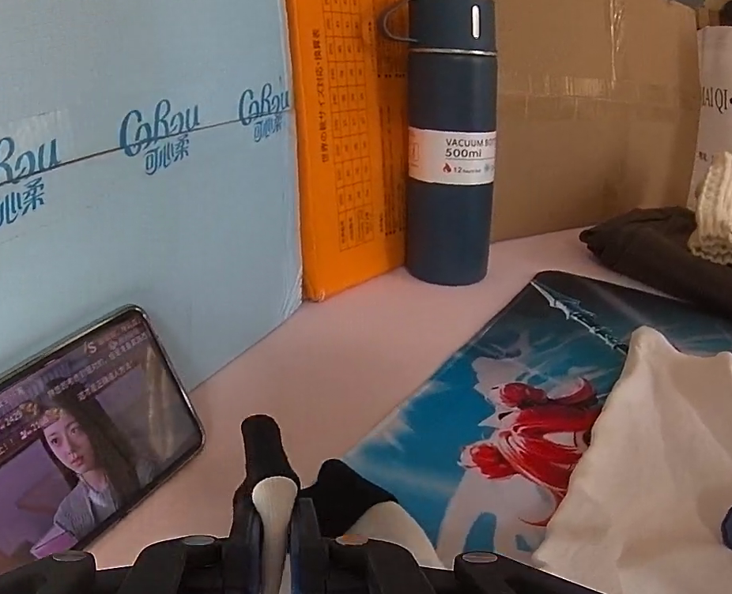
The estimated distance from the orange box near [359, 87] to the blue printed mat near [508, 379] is 22.7 cm.
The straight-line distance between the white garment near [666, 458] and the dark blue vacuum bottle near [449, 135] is 26.0 cm.
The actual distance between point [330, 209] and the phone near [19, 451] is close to 27.1 cm.
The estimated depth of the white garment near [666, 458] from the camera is 23.8 cm.
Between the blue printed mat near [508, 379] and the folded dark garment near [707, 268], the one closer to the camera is the blue printed mat.
